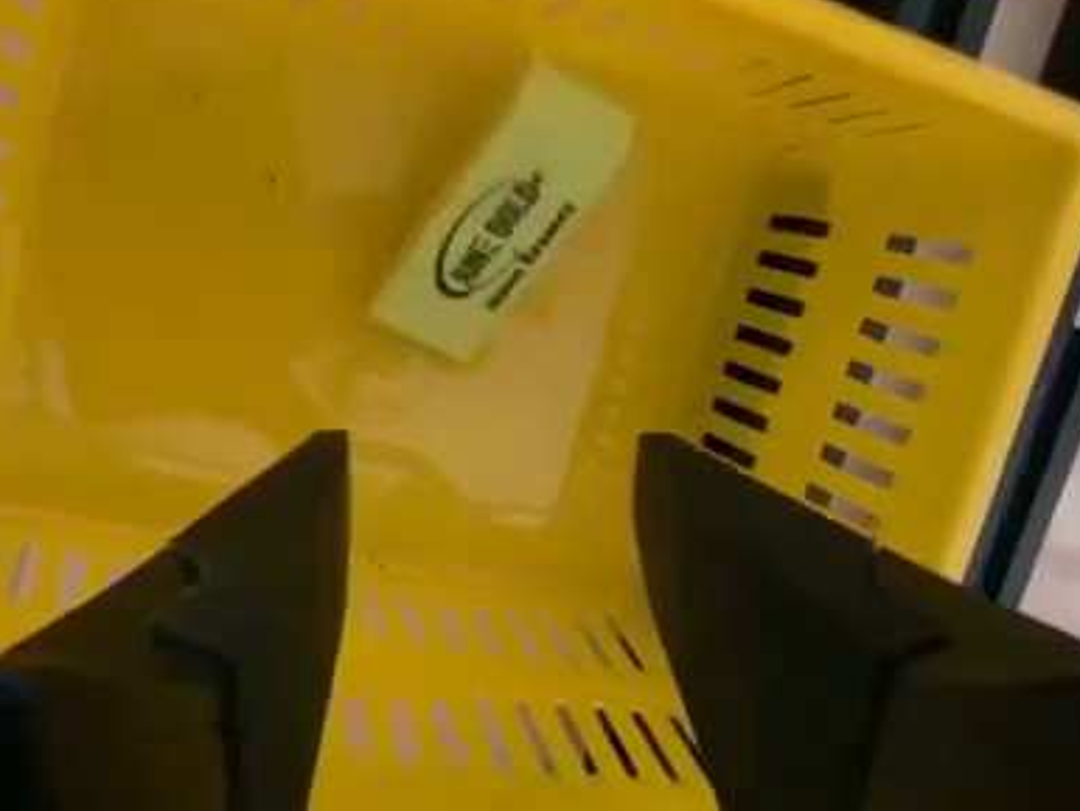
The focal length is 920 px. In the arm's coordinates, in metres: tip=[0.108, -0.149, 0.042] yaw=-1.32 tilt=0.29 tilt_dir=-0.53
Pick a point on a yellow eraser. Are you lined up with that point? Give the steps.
Yellow eraser: at (503, 214)
Where the gripper would land: (418, 373)
Offset right in the image ≈ 0.010 m
Offset up in the image ≈ 0.027 m
Image right, in the arm's axes = (cos(yaw), sin(yaw)) = (cos(-1.32), sin(-1.32)) = (0.248, -0.969)
Image up, in the arm's axes = (-sin(yaw), cos(yaw)) = (0.969, 0.248)
Move = offset right × image right + offset up × image up = 0.010 × (0.248, -0.969) + 0.027 × (0.969, 0.248) = (0.029, -0.003) m
Target = tip + move = (0.108, -0.149) + (0.029, -0.003) = (0.137, -0.152) m
Distance to move = √(0.029² + (-0.003)²) = 0.029 m
Lined up (within 0.02 m)? 0.029 ≥ 0.02, so no
